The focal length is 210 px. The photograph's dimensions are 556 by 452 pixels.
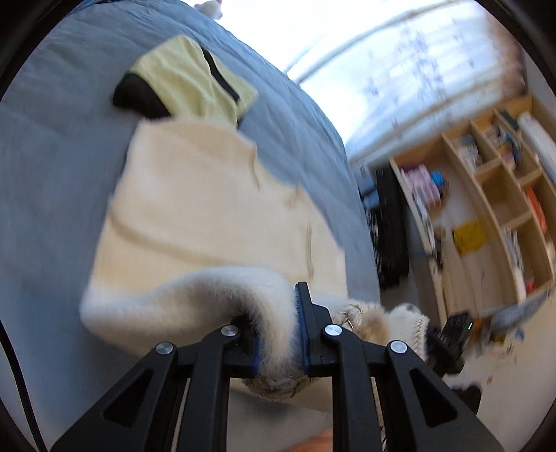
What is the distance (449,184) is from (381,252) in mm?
750

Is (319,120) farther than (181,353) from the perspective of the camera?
Yes

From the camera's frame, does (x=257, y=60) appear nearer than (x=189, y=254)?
No

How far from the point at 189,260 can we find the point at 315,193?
1.596 feet

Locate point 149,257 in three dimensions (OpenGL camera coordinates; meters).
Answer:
(-0.144, -0.024, -0.213)

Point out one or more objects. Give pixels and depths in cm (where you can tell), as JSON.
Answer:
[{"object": "fluffy cream knitted cardigan", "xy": [209, 209], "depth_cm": 30.8}, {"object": "grey-blue fleece blanket", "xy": [52, 167]}, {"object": "grey-blue bed", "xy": [63, 146]}]

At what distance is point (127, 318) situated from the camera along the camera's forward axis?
13.2cm

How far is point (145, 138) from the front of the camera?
0.251 m

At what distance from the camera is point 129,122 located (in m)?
0.248

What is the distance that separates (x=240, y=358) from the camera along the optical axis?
0.222 feet

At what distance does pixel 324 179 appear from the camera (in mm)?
752

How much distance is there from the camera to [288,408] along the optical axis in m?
0.271

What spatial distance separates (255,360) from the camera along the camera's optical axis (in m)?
0.067

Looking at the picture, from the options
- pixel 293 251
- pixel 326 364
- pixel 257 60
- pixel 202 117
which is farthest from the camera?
pixel 257 60

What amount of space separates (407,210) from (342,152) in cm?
58.2

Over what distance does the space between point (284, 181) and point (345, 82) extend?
98.9 cm

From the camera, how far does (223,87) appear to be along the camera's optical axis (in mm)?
400

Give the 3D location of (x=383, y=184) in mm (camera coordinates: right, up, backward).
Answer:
(713, 346, -1267)
